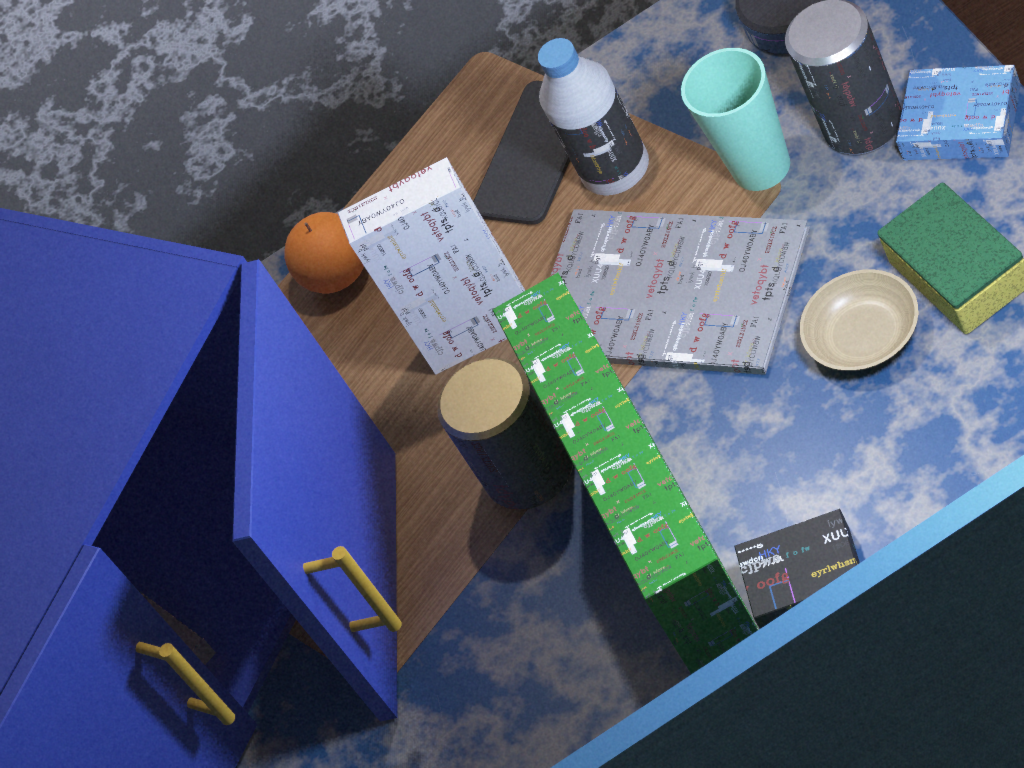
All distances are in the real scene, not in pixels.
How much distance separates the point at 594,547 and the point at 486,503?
4.15 inches

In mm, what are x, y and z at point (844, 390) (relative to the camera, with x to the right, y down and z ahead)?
(253, 5, 2236)

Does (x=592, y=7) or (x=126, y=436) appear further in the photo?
(x=592, y=7)

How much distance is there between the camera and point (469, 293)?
2.324 meters

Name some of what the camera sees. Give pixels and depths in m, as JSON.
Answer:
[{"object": "can", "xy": [504, 433], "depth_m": 2.193}, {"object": "sponge", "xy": [954, 257], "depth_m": 2.218}]

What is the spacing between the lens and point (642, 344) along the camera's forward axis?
2315 mm

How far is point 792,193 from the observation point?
7.743ft

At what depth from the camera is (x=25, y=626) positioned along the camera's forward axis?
202.4cm

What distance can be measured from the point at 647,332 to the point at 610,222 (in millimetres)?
121

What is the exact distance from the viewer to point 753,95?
89.83 inches

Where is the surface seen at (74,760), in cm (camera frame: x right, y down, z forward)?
(-30.7, 26.4, 206.0)

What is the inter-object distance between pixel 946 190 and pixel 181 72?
0.839 metres

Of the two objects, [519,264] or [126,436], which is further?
[519,264]

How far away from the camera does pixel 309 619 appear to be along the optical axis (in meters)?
2.089

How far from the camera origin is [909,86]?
2345mm

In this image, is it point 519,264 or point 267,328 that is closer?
point 267,328

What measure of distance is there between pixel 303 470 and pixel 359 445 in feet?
0.459

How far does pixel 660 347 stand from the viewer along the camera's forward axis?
2.307m
